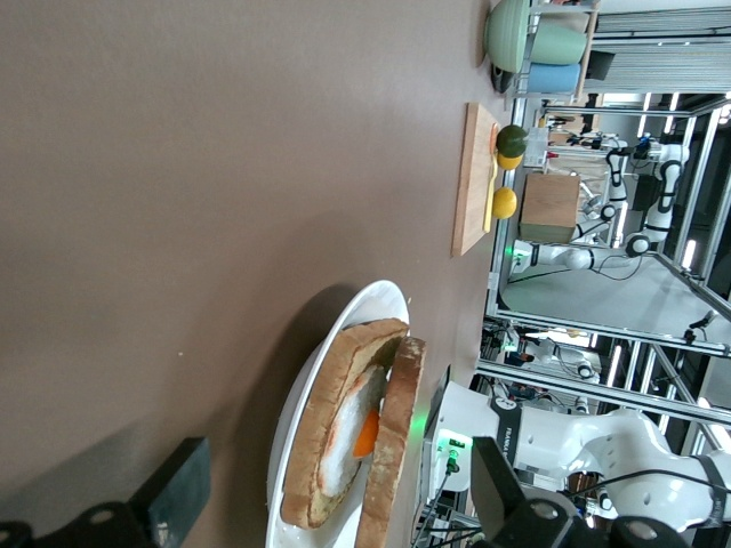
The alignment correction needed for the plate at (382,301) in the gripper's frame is 19mm to the right and 33mm up.
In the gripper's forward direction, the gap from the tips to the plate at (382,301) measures 154mm.
